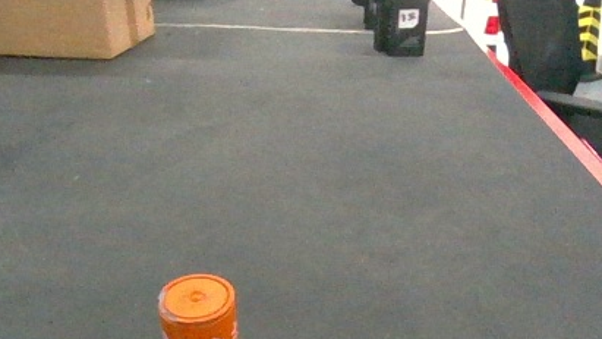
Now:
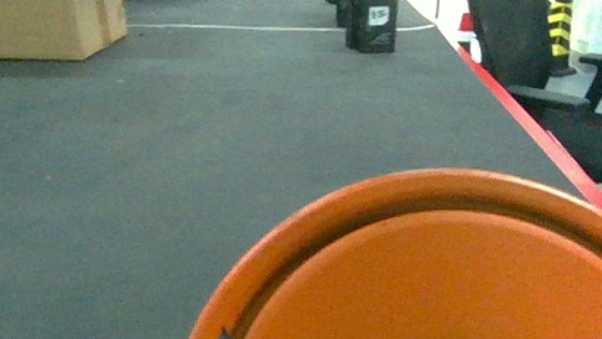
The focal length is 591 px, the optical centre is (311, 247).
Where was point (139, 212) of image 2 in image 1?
[168, 214]
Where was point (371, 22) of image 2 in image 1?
[400, 25]
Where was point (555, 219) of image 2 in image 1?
moved
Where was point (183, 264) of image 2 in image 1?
[213, 269]
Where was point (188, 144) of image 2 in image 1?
[216, 146]
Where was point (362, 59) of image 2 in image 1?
[391, 62]
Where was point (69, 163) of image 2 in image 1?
[98, 163]
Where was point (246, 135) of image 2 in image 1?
[275, 138]
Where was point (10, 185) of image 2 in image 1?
[40, 184]
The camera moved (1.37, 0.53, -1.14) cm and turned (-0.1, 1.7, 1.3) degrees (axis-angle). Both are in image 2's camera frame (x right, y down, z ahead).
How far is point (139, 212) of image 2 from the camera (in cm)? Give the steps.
Same point in image 1: (168, 214)
Lens distortion: small
Corrected for the turn = (168, 214) rotated by (0.1, -1.7, -1.3) degrees = (149, 216)
Shift in x = 149 - 139 = 10 px
Pixels from centre = 149 - 311 = -162 px
Depth = (focal length · move right - pixels from centre · move ahead) / shift = (591 · 1.37 - (-162) · (-1.14)) / 10 = (809.67 - 184.68) / 10 = 624.99 / 10 = 62.5 cm
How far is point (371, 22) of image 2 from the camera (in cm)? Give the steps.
Same point in image 1: (400, 25)
Lens distortion: small
Corrected for the turn = (400, 25) rotated by (0.1, -1.7, -1.3) degrees = (377, 23)
Shift in x = 377 - 371 = 6 px, too small to triangulate
Depth by eye ≈ 120.8 cm
